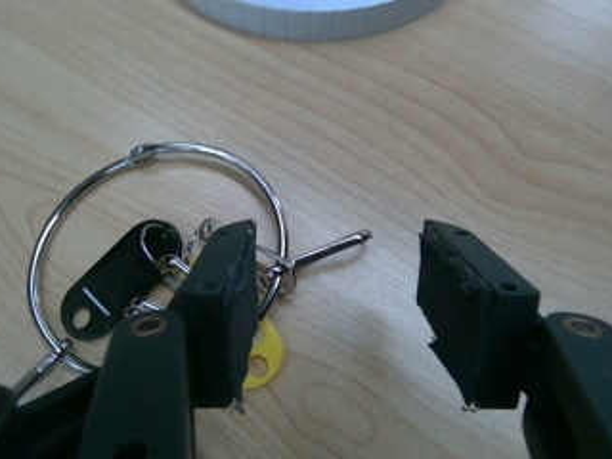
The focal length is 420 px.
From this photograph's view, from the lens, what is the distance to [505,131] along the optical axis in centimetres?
16.8

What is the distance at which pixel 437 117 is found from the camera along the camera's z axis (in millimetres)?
170

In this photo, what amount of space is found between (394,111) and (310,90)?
36 millimetres

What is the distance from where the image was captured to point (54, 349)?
0.429 feet

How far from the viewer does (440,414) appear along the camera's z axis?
0.417ft

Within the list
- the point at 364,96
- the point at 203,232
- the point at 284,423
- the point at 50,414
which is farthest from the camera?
the point at 364,96

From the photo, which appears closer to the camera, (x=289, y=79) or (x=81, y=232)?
(x=81, y=232)

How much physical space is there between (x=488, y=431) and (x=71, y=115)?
191mm

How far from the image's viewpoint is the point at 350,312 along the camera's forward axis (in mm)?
139

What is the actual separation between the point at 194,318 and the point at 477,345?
5.1cm

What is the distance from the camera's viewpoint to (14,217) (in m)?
0.151

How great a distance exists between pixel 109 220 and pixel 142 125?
43 millimetres

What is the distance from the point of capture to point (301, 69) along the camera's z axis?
179 mm

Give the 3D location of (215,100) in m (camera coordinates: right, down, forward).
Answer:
(-0.038, -0.054, 0.173)

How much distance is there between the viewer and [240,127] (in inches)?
6.59

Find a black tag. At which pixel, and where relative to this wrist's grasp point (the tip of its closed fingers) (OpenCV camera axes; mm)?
(113,282), offset (-72, 9, 25)

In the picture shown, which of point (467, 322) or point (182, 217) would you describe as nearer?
point (467, 322)

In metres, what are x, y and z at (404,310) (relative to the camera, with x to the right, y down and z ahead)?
(0.033, 0.027, 0.140)

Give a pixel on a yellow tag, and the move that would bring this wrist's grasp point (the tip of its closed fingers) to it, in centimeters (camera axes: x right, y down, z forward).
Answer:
(264, 360), offset (-2.1, 3.3, 1.8)
